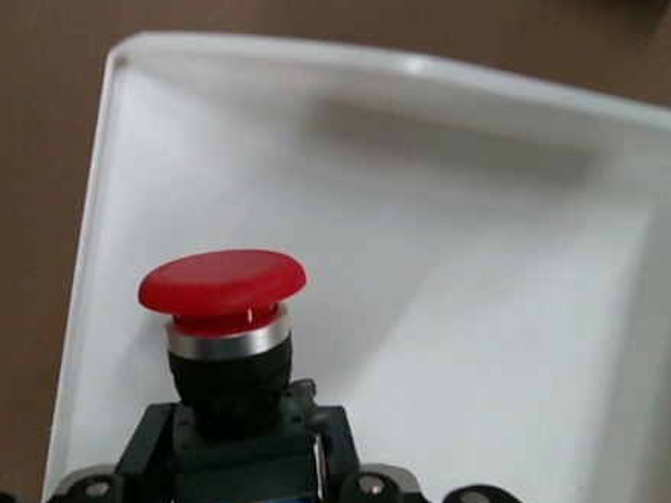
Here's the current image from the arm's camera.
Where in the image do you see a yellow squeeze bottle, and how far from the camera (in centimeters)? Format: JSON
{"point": null, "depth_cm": null}
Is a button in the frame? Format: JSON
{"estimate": true}
